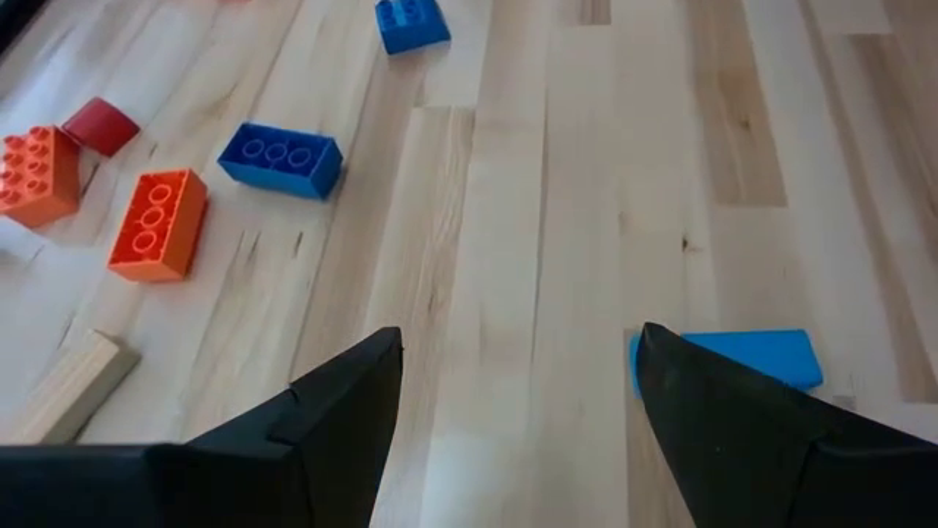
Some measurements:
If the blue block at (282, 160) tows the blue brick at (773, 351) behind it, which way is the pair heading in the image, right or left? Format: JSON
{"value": "left"}
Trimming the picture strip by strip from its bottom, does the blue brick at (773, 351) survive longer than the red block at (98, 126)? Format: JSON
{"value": "no"}
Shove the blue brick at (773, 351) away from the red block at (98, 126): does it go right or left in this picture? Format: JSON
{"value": "right"}
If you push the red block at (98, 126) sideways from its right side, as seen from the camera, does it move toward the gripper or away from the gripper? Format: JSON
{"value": "away from the gripper"}
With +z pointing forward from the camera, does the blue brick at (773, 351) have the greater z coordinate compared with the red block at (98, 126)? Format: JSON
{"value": "no"}
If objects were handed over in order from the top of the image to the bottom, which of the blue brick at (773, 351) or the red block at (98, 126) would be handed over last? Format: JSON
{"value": "the blue brick"}
